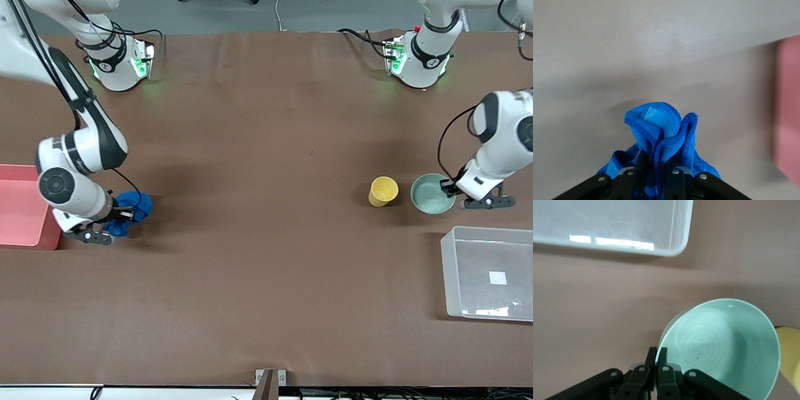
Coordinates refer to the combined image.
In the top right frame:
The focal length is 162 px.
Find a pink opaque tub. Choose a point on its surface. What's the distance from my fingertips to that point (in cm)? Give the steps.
Where the fingertips would meet: pixel (656, 159), depth ~ 16.4 cm
Pink opaque tub: pixel (787, 108), depth ~ 22.9 cm
Forward = object depth - fingertip depth = 22.9 - 16.4 = 6.5 cm
Right of the fingertips ~ 18.3 cm
Down from the fingertips ~ -4.8 cm
Distance = sqrt(forward**2 + right**2 + down**2) = sqrt(6.5**2 + 18.3**2 + (-4.8)**2) = 20.0 cm
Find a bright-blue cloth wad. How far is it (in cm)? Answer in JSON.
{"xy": [658, 129], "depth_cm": 12.9}
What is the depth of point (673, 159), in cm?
13.2
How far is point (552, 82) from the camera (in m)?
0.197
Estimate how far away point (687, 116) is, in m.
0.143
